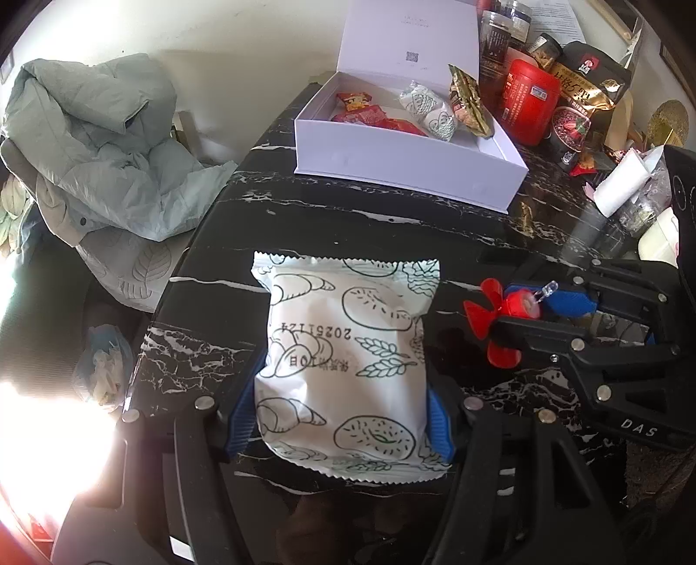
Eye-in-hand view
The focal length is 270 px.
The range from the camera to the point at <200, 367> is 5.8 inches.
The depth at the point at <486, 163> is 7.8 inches.
The actual distance between the point at <305, 325> and the point at <486, 163> is close to 8.5 inches.
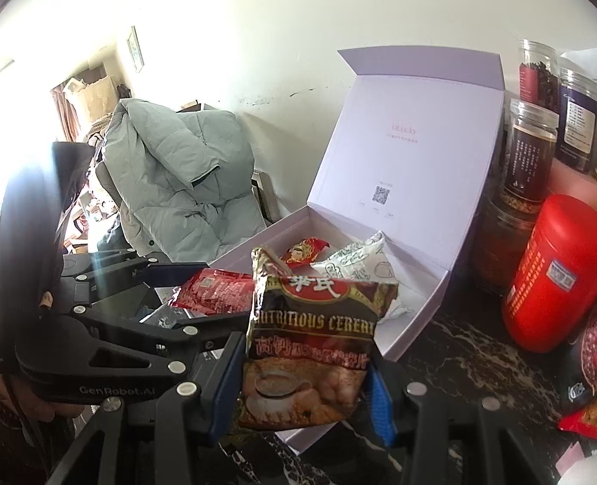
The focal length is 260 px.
The range from the camera to the point at <290, 179> is 32.6 inches.
The depth at the point at <391, 256> is 11.6 inches.
The actual distance between the point at <401, 304> and the point at <290, 179> is close to 25.6 inches.
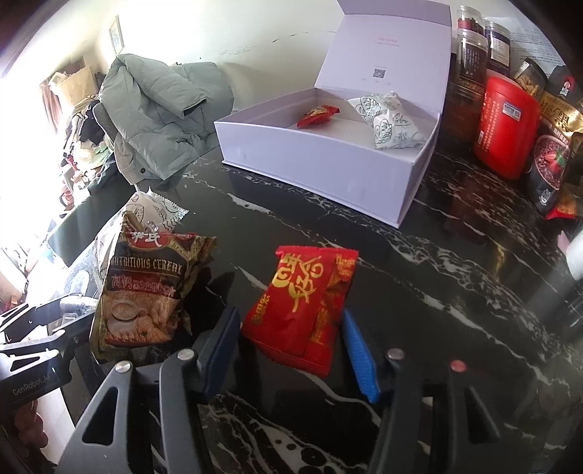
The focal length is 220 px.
The range from the camera to the point at <439, 258> is 5.7 inches.
The depth at the point at <293, 215> is 7.4 inches.
The actual distance between the point at <132, 116> and the point at <147, 178> is close to 9.0 inches.
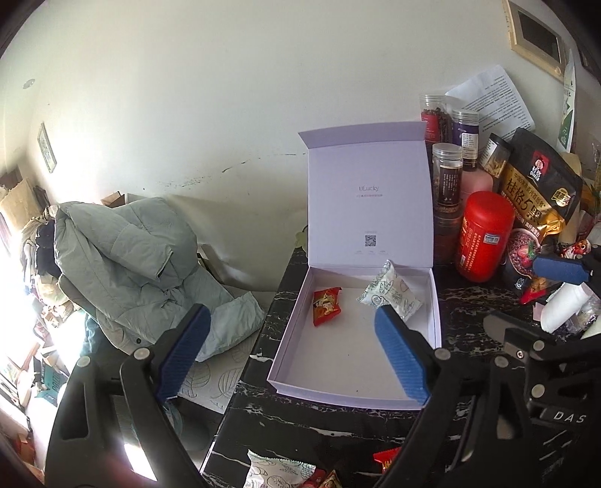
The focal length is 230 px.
The range from the camera to the point at <112, 230> is 21.8 inches.
The depth at the point at <271, 374> is 10.7 inches.
The actual distance between the point at <183, 88> and the point at <160, 271> is close to 21.4 inches.
